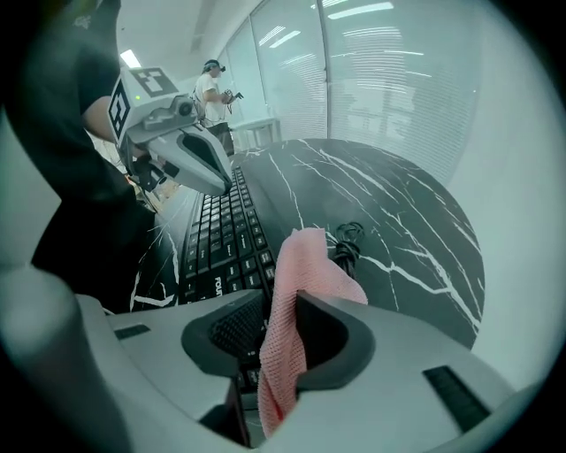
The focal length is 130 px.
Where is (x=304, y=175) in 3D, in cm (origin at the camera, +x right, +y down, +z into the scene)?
(5.1, -11.4, 29.4)

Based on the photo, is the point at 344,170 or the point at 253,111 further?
the point at 253,111

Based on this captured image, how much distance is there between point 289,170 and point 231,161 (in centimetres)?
27.1

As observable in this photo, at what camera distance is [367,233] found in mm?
167

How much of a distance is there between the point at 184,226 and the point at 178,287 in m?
0.130

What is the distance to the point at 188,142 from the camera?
135mm

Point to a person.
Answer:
[212, 93]

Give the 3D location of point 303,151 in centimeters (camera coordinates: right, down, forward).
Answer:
(7.1, -24.7, 41.4)

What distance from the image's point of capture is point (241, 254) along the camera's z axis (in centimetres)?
14.6

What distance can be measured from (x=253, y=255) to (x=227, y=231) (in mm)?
58

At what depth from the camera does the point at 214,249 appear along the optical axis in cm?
15.8

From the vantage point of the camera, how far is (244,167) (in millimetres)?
383

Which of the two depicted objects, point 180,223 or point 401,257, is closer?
point 401,257

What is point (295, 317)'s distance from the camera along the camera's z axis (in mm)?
103

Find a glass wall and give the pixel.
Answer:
(372, 70)

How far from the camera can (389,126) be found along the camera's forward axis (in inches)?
26.39

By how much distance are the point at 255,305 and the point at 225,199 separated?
0.195 m

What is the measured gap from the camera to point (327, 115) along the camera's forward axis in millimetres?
1008

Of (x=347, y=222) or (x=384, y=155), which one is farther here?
(x=384, y=155)
